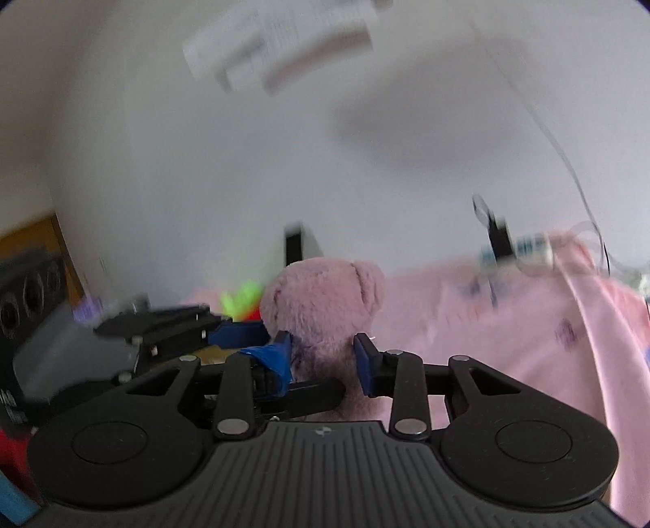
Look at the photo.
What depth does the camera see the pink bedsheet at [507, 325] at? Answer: Looking through the camera, the pink bedsheet at [507, 325] is about 38.4 centimetres away.
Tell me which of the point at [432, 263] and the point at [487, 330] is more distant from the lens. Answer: Of the point at [432, 263] and the point at [487, 330], the camera is farther from the point at [432, 263].
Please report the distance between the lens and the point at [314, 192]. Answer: In camera coordinates, the point at [314, 192] has a depth of 76.7 centimetres.
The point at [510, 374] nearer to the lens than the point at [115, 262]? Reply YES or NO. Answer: YES
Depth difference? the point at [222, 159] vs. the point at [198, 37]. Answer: The distance from the camera to the point at [222, 159] minus the distance to the point at [198, 37] comes out to 44.4 centimetres.
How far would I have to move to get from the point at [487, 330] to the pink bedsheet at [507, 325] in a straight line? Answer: The distance from the point at [487, 330] to the pink bedsheet at [507, 325] is 3.2 centimetres.
